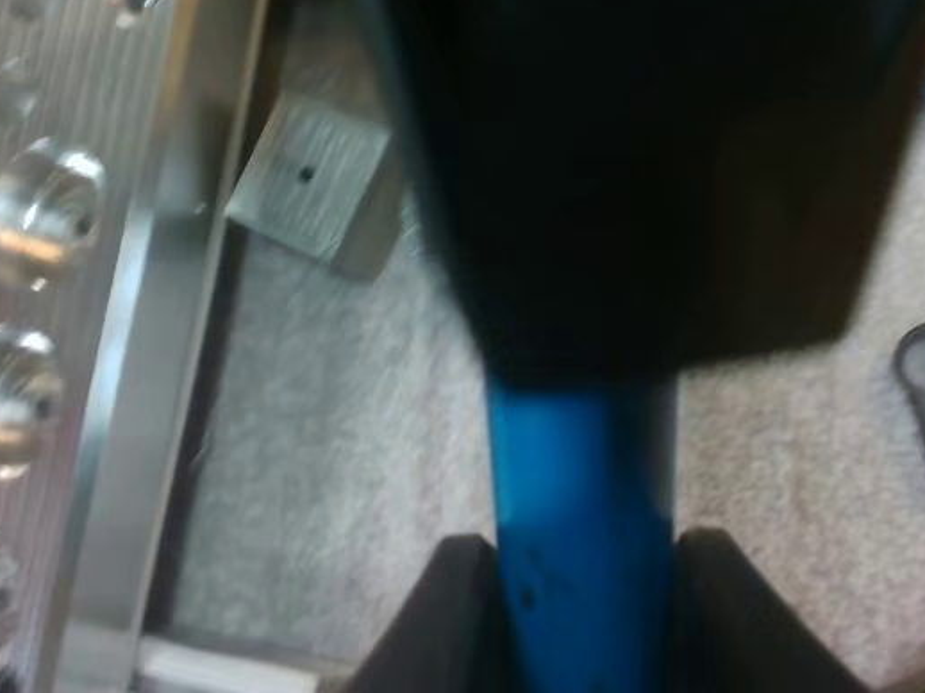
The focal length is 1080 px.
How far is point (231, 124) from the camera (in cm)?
32.3
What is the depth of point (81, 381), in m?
0.287
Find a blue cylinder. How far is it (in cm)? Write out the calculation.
Pixel: (579, 522)
Edge pixels: (497, 534), (672, 534)
Size in pixels = 672 - 497 = 175 px
Actual size ≈ 1.4 cm
Depth = focal length × actual size / size in pixels = 1080 × 1.4 / 175 = 8.6 cm
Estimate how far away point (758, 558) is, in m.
0.280
